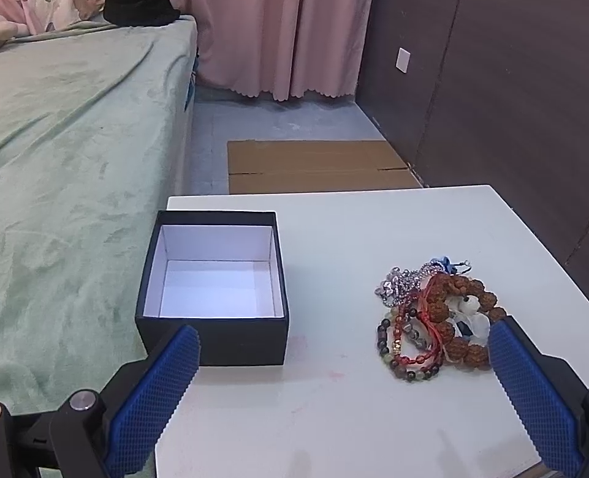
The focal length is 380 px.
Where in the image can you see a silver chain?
(399,284)

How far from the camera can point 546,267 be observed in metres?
0.374

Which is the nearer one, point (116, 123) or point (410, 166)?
point (116, 123)

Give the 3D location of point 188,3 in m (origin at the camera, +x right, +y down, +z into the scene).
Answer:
(-0.472, -0.954, 1.297)

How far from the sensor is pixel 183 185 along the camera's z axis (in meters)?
0.829

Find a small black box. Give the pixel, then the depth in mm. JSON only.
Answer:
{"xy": [214, 291], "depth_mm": 327}

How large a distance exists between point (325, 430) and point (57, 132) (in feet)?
1.968

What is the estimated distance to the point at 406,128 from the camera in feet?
4.529

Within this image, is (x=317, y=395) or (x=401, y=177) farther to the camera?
(x=401, y=177)

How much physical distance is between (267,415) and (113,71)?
33.33 inches

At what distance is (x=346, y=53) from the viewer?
1.589 m

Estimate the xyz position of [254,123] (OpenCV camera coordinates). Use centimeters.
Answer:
(-18.1, -49.7, 158.9)

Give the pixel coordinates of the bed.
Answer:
(7, 223)

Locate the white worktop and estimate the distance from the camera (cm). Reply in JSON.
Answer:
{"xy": [345, 437], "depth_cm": 23.6}

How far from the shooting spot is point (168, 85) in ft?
2.403

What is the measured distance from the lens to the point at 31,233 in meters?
0.354

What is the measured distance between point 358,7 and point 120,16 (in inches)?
40.68

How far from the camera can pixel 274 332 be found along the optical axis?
0.250 meters

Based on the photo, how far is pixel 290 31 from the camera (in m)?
1.458

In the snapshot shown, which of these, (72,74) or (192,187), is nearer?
(72,74)

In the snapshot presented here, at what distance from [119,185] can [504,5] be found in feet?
3.308
